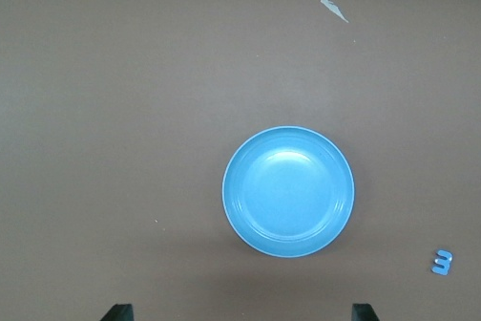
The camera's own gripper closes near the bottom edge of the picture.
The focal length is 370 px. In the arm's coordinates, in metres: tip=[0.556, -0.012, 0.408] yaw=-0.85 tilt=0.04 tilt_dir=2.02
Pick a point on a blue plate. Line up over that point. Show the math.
Blue plate: at (289, 192)
Going straight down, the gripper lands at: (272, 192)
Error right in the picture ≈ 0.027 m
Error up in the picture ≈ -0.001 m
Picture right, in the arm's axes = (cos(yaw), sin(yaw)) = (cos(-0.85), sin(-0.85)) = (0.660, -0.751)
Picture up, in the arm's axes = (-sin(yaw), cos(yaw)) = (0.751, 0.660)
Move = error right * picture right + error up * picture up = 0.027 * (0.660, -0.751) + (-0.001) * (0.751, 0.660) = (0.017, -0.021) m
Target = tip + move = (0.556, -0.012) + (0.017, -0.021) = (0.573, -0.033) m
Distance to move = sqrt(0.017^2 + (-0.021)^2) = 0.027 m
Lined up to begin with (within 0.02 m)? 0.027 >= 0.02, so no
